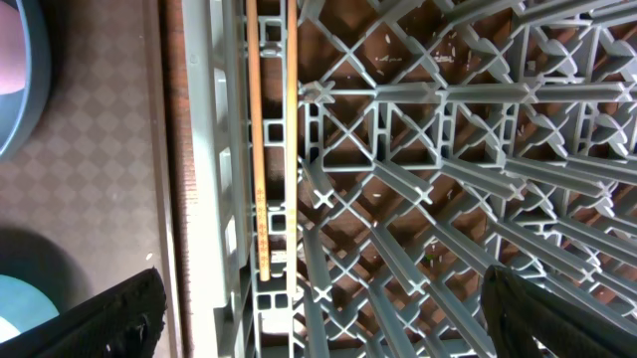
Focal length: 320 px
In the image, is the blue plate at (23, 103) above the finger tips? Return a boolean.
True
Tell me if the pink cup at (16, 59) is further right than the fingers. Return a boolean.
False
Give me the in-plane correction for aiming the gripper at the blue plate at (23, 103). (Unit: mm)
159 left, 35 up
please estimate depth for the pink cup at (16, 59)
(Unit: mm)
206
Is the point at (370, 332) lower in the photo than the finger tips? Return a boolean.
True
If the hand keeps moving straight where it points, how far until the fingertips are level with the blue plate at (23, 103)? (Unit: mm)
102
